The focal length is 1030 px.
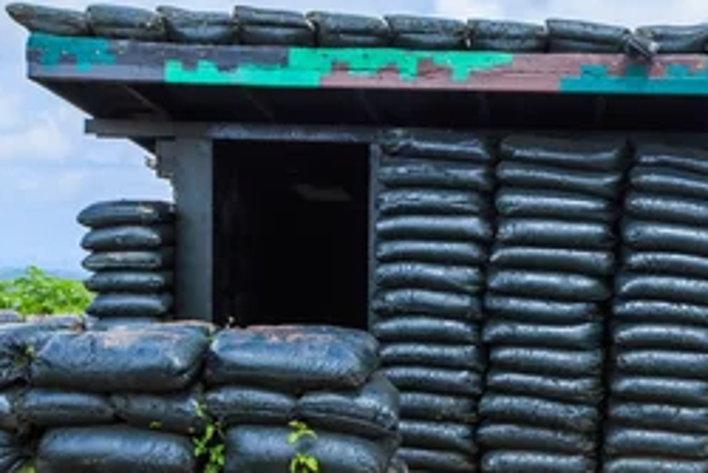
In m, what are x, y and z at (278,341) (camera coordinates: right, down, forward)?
(-0.37, 0.54, 5.42)

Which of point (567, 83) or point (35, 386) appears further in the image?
point (567, 83)

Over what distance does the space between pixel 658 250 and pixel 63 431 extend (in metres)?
3.96

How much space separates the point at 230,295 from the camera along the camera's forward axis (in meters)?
9.33

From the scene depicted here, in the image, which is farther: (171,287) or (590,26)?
(171,287)

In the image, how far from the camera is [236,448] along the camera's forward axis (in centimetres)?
526

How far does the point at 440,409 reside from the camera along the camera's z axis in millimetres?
7240

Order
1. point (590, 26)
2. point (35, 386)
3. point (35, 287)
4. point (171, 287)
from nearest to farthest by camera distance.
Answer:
1. point (35, 386)
2. point (590, 26)
3. point (171, 287)
4. point (35, 287)

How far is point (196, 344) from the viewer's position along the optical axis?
5.46m

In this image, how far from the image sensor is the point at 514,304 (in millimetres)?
7167

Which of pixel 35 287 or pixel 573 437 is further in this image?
pixel 35 287

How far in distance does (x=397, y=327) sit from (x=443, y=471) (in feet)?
3.55

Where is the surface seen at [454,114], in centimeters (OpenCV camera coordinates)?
(78, -93, 795)

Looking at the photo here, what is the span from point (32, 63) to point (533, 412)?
167 inches

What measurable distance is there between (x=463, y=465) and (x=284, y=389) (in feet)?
7.81

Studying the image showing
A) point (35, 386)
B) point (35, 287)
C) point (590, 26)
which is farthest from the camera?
point (35, 287)

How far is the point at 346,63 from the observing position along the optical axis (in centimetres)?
729

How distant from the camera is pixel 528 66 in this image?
274 inches

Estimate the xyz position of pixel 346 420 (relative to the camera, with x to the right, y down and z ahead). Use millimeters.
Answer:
(-30, 930, 5246)

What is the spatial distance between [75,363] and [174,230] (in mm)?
3180

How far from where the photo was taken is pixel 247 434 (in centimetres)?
528

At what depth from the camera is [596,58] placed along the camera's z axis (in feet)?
22.6

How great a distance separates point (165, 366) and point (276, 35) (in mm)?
2947
